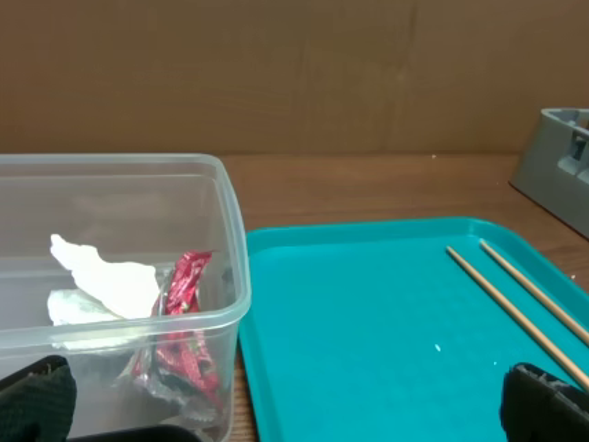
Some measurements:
how far away is the spot at <465, 138> from the camera in this shot
Answer:
Approx. 0.675 m.
how far away is the spot at <303, 53> from the camera in this shot
Answer:
Approx. 0.556 m.
how far away is the spot at <498, 350> from the camera in this shot
Answer:
Approx. 0.336 m.
how far away is the spot at <216, 329> from the camera in this shot
Answer:
Approx. 0.201 m.
how far away is the spot at <135, 208> from the camera in this shot
Answer:
Approx. 0.343 m.
how far away is the spot at <114, 185> from the camera in this shot
Answer:
Approx. 0.330 m.
Are the camera and the spot at <18, 70> less than 0.3 m apart? Write 1 for yes and 0 for no.
Answer:
0
Work out how far the spot at <18, 70> is from the spot at <303, 53>.
Answer:
Approx. 0.330 m.
